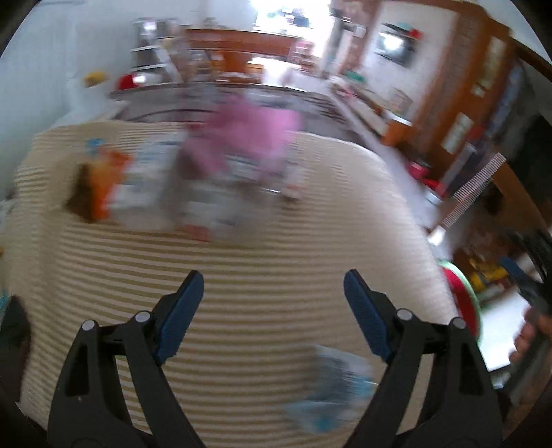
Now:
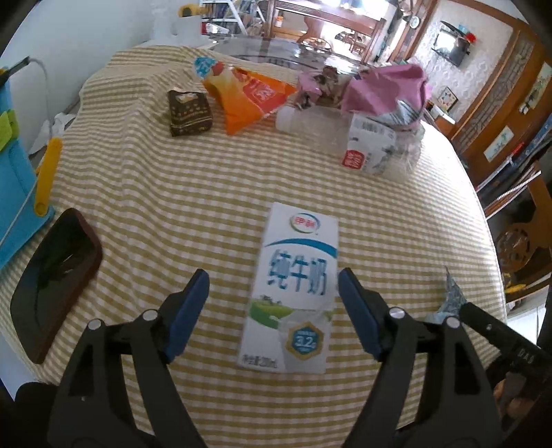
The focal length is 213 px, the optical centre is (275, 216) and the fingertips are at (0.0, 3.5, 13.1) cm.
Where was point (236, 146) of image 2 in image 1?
[121, 233]
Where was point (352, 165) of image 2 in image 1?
[204, 238]
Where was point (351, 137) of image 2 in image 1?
[188, 213]
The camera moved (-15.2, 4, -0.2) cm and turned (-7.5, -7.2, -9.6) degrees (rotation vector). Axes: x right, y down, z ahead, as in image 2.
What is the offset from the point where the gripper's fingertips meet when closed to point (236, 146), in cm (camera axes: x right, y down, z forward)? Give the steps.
Same point in image 1: (121, 233)
Lens distortion: too large to triangulate
Depth ~ 22.3 cm
Right of the camera ~ -4.3 cm
Down from the camera ~ -7.7 cm
Offset = (right, down, depth) - fingertips = (-4.3, -7.7, 22.3) - (0.0, 3.5, 13.1) = (-4.3, -11.2, 9.2) cm
Between the fingers? no
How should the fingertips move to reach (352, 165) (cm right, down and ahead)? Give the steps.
Same point in image 1: (204, 238)
Lens distortion: too large to triangulate
Depth ~ 22.9 cm
Right of the camera ~ 9.0 cm
Down from the camera ~ -5.8 cm
Offset = (right, down, depth) - fingertips = (9.0, -5.8, 22.9) - (0.0, 3.5, 13.1) = (9.0, -9.3, 9.8) cm
Between the fingers? no
